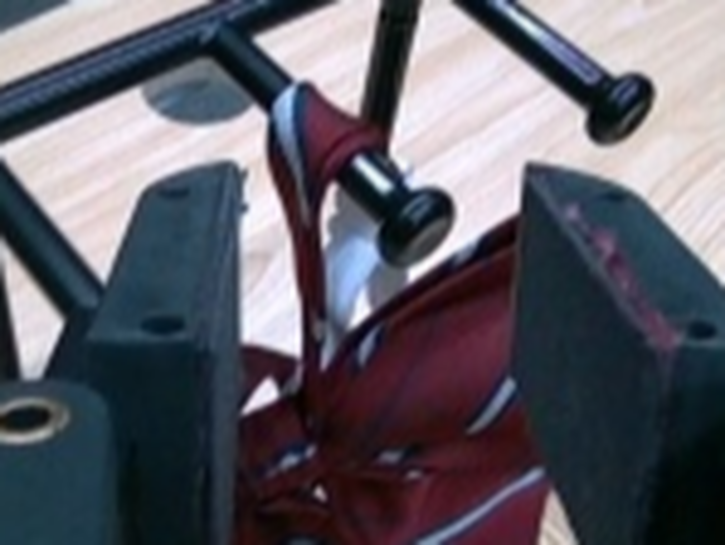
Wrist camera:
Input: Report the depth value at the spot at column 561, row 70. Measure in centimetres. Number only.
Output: 17
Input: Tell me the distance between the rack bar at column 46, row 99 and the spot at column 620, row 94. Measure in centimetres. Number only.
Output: 9
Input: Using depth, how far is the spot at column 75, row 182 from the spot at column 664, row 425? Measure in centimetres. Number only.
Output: 35
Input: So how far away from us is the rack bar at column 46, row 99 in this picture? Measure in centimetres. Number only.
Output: 15
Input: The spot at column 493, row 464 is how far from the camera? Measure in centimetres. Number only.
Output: 23
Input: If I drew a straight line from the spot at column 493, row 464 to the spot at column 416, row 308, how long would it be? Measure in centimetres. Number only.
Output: 4
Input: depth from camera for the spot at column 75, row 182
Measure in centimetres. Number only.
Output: 40
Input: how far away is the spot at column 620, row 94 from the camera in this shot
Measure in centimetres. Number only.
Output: 16
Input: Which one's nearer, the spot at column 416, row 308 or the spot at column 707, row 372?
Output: spot at column 707, row 372
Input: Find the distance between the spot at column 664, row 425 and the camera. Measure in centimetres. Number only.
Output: 8
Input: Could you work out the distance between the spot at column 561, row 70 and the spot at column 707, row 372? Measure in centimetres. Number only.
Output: 10
